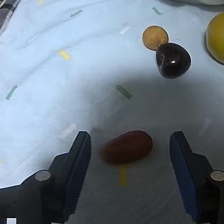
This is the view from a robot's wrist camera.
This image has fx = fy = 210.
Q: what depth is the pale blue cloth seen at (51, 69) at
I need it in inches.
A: Estimated at 6.8 in.
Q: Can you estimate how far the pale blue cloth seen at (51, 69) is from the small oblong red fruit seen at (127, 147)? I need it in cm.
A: Approximately 9.8 cm.
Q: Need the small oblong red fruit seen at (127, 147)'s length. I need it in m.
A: I'd put the small oblong red fruit seen at (127, 147) at 0.034 m.
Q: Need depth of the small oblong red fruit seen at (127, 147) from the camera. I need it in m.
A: Roughly 0.124 m from the viewpoint.
